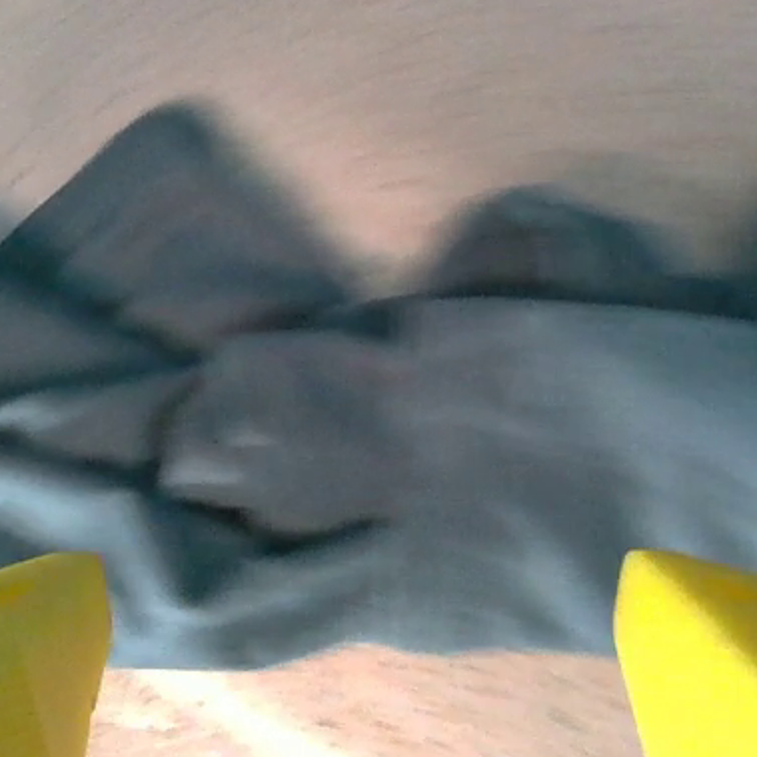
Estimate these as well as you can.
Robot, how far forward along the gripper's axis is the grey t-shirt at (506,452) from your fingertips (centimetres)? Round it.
11 cm.
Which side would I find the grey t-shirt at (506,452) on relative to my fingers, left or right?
Right.
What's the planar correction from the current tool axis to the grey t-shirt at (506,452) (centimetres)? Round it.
Right 4 cm, then down 6 cm.
